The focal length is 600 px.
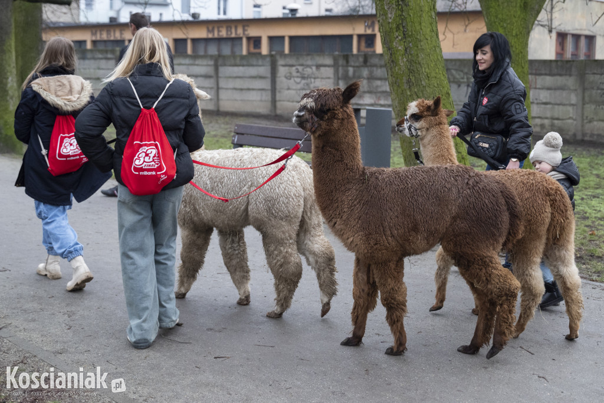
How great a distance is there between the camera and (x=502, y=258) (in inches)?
244

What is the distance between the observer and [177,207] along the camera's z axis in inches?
167

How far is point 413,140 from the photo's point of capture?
5.30 m

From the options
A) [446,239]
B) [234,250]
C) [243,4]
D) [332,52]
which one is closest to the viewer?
[446,239]

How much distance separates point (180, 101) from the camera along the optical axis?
4.07 meters

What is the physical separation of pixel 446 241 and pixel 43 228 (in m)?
3.62

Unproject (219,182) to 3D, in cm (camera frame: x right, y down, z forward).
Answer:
(-64, -15, 467)

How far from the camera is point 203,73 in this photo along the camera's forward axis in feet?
70.0

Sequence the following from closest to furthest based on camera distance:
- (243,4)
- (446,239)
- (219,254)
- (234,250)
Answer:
(446,239), (234,250), (219,254), (243,4)

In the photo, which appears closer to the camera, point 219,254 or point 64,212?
point 64,212

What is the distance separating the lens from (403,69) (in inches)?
260

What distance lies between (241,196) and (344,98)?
47.4 inches

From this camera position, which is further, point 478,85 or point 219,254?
point 219,254

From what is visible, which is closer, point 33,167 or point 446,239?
point 446,239

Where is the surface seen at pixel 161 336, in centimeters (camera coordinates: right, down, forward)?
(-101, 98, 437)

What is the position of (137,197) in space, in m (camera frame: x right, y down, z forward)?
(-1.10, -0.02, 4.04)

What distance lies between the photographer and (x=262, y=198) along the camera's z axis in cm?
451

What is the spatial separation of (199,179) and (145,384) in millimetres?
1707

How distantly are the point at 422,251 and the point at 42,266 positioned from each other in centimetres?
369

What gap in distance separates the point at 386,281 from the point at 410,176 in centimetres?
70

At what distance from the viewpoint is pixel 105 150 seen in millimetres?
4117

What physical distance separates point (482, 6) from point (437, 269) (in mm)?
5056

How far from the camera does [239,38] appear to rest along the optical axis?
97.9 feet
